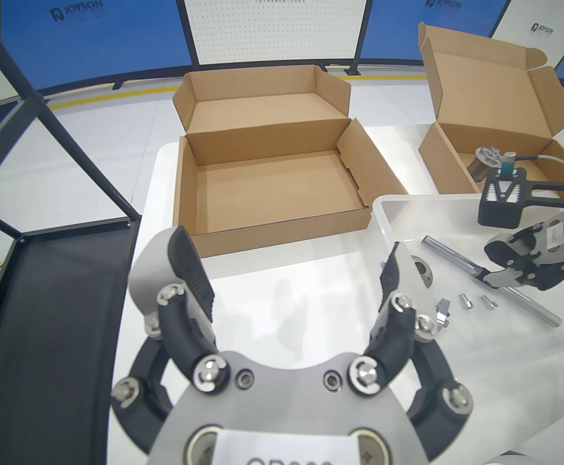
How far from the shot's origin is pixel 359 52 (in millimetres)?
1823

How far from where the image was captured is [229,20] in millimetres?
1474

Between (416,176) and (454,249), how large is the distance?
0.532 ft

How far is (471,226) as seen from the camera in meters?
0.339

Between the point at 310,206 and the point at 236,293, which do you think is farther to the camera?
the point at 310,206

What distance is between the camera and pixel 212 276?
0.303m

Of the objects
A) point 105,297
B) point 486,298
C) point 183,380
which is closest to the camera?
point 183,380

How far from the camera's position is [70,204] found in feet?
3.787

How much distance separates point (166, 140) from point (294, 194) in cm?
148.2

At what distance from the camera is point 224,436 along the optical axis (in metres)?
0.049

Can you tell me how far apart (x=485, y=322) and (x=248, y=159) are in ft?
1.550

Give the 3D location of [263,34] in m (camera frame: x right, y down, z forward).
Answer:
(-0.100, -1.600, 1.603)

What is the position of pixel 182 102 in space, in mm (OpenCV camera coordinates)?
(-184, -260, 405)

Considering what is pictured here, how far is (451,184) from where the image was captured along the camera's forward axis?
0.356m

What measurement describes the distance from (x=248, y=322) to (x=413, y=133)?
1.813ft

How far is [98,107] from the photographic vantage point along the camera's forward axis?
5.455ft

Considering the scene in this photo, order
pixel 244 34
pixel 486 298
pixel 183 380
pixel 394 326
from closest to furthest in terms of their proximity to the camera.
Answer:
pixel 394 326 < pixel 183 380 < pixel 486 298 < pixel 244 34

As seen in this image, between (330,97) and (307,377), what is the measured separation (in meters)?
0.544

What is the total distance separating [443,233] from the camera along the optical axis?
1.134ft

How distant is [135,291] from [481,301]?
0.420m

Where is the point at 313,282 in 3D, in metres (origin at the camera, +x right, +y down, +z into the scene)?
(0.054, 0.069, 0.302)

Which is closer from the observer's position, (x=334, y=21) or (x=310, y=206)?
(x=310, y=206)
